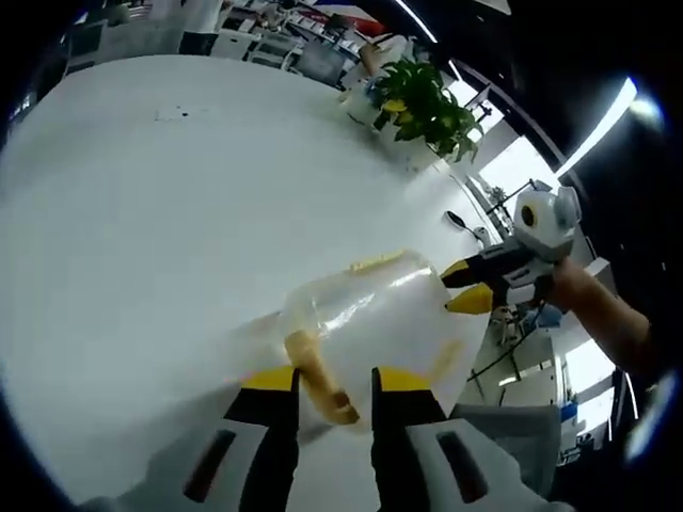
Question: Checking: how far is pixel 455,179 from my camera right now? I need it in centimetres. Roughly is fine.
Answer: Looking through the camera, pixel 455,179 is about 118 centimetres away.

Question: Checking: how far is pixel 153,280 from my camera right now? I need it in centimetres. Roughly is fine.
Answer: Looking through the camera, pixel 153,280 is about 14 centimetres away.

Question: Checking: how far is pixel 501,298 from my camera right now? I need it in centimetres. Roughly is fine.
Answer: Looking through the camera, pixel 501,298 is about 17 centimetres away.

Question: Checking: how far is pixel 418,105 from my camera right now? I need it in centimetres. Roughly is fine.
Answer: Looking through the camera, pixel 418,105 is about 47 centimetres away.

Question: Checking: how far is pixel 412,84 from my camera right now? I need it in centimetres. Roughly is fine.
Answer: Looking through the camera, pixel 412,84 is about 45 centimetres away.

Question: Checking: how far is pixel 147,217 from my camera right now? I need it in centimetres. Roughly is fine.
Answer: Looking through the camera, pixel 147,217 is about 16 centimetres away.

